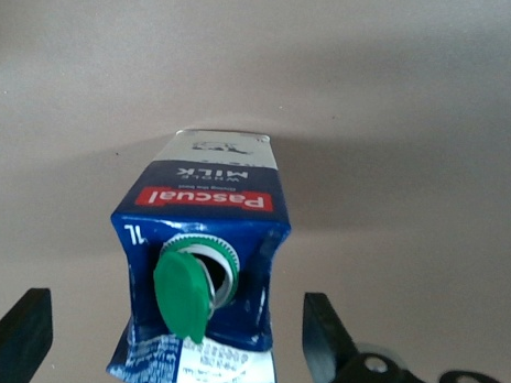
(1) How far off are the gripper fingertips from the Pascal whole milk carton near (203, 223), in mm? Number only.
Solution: 37
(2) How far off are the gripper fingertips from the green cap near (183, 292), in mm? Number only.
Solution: 22
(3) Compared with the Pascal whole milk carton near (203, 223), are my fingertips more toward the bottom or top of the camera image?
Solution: bottom
